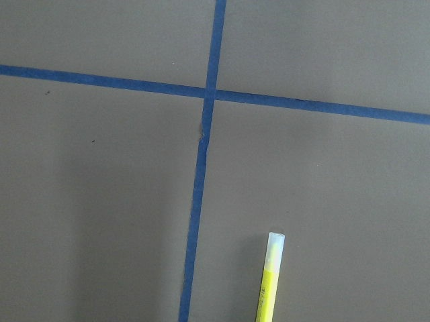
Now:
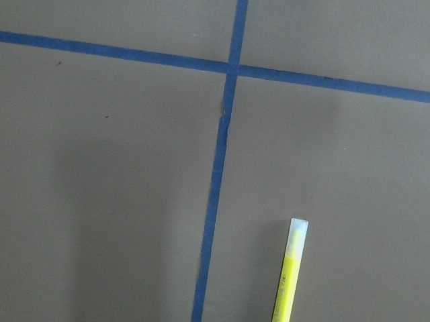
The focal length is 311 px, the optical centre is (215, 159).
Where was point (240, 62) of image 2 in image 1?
[217, 87]
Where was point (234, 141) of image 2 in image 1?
[213, 160]
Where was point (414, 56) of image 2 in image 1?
[379, 78]
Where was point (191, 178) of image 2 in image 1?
[173, 197]
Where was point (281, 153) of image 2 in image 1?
[257, 171]
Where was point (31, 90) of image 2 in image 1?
[22, 117]
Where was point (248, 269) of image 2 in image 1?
[230, 281]
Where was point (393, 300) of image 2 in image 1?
[369, 308]
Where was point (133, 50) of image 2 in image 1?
[116, 79]
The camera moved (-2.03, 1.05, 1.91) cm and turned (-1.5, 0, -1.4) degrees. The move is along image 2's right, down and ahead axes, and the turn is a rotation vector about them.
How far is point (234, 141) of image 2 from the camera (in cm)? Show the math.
In image 1: (213, 160)
Lens distortion: small
Without the rotation = (213, 160) rotated by (1.5, 0, 1.4) degrees = (213, 152)
Shift in x = 213 - 234 = -21 px
Pixels from centre = 213 - 215 = -2 px
Depth = (focal length * move right - pixels from centre * move ahead) / shift = (311 * (-2.03) - (-2) * 1.91) / (-21) = (-631.33 - (-3.82)) / (-21) = -627.51 / (-21) = 29.9 cm
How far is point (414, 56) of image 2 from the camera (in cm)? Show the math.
In image 1: (379, 78)
Lens distortion: small
Without the rotation = (379, 78) rotated by (1.5, 0, 1.4) degrees = (382, 73)
Shift in x = 382 - 414 = -32 px
Pixels from centre = 382 - 215 = 167 px
Depth = (focal length * move right - pixels from centre * move ahead) / shift = (311 * (-2.03) - 167 * 1.91) / (-32) = (-631.33 - 318.97) / (-32) = -950.3 / (-32) = 29.7 cm
